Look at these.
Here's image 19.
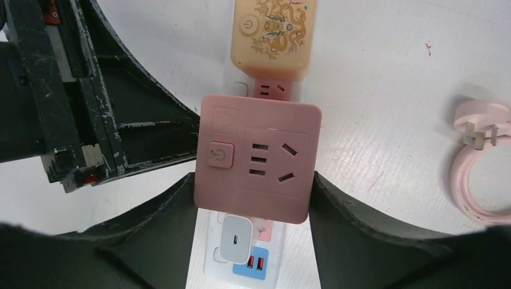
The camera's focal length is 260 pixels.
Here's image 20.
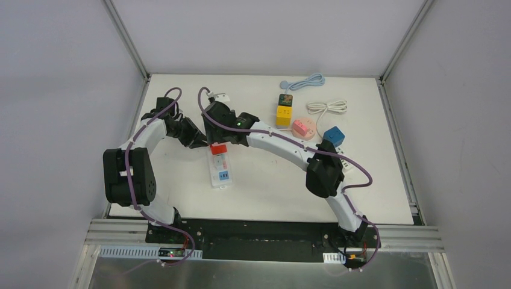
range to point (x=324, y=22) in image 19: 0.252m.
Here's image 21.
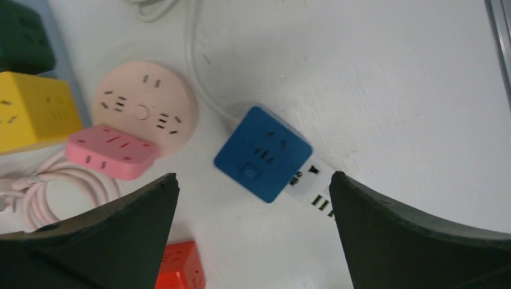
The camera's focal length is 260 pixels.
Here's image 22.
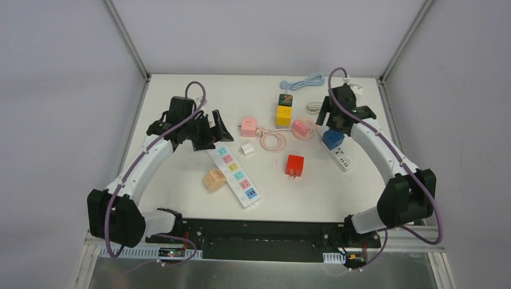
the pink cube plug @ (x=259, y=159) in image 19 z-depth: 0.121m.
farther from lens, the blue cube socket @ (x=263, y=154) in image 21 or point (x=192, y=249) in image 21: Point (x=192, y=249) in image 21.
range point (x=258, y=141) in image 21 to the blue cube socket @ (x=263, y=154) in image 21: 0.011m.
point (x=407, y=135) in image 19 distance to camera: 0.249m.
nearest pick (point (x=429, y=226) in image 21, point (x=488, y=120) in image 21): Point (x=429, y=226) in image 21.
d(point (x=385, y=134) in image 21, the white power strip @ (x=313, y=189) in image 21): 0.104m.
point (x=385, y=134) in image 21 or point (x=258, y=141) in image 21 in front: Point (x=258, y=141) in image 21.
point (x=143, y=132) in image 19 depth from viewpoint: 0.143m.
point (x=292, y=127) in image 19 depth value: 0.117m.
